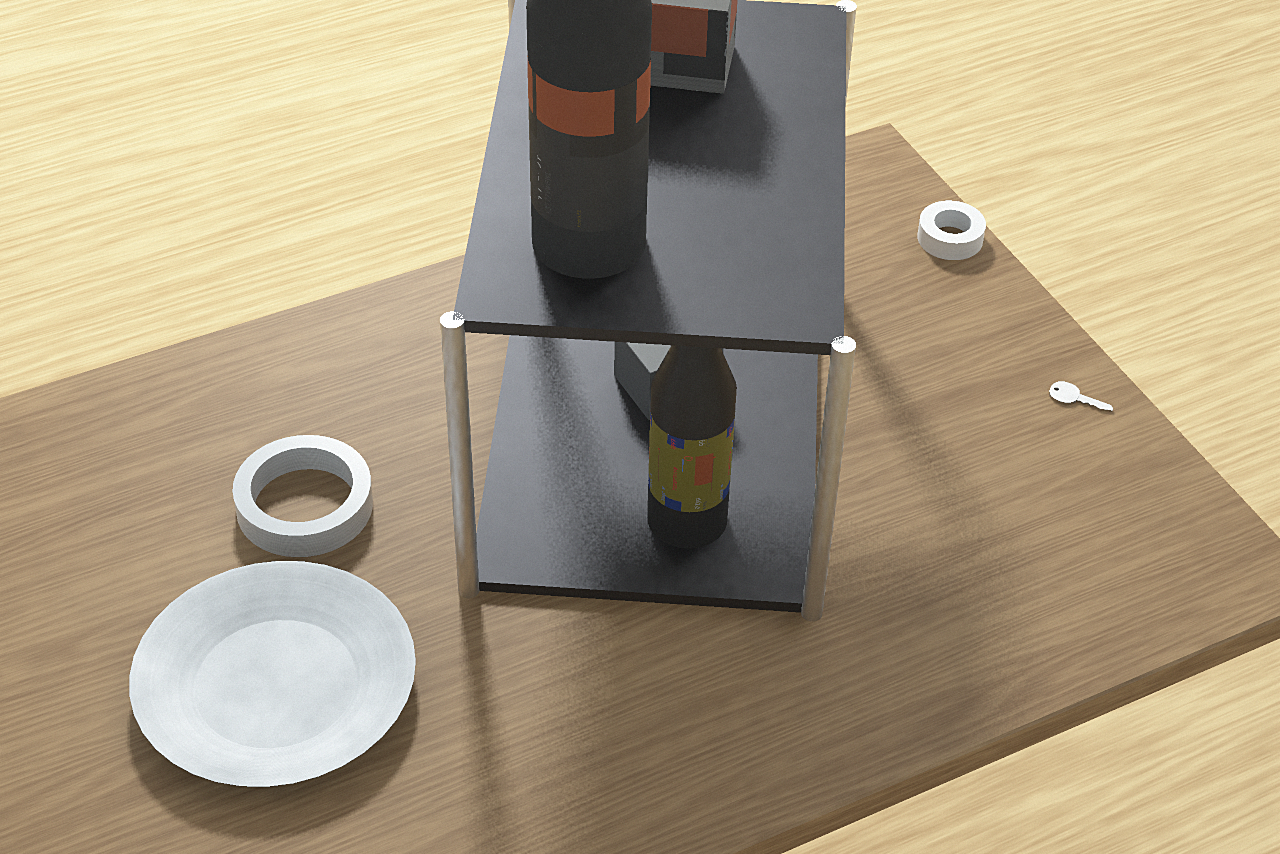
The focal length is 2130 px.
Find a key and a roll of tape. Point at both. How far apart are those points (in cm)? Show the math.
Key: at (1074, 396), depth ≈ 169.9 cm
Roll of tape: at (949, 241), depth ≈ 180.4 cm
Offset in the image plane ≈ 15.7 cm
Depth offset = 180.4 − 169.9 = 10.5 cm
Distance = √(offset in the image plane² + depth offset²) = √(15.7² + 10.5²) = 18.9 cm
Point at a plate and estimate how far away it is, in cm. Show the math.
Location: (272, 673)
Opposite edges: (132, 708), (411, 638)
Apparent size = √((411 − 132)² + (708 − 638)²) = 288 px
Real size ≈ 19.6 cm
Depth = focal length × real size / apparent size = 2130 × 19.6 / 288 = 145.0 cm
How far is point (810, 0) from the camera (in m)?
3.29
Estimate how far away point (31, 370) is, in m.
2.69
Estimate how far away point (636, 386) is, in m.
1.66
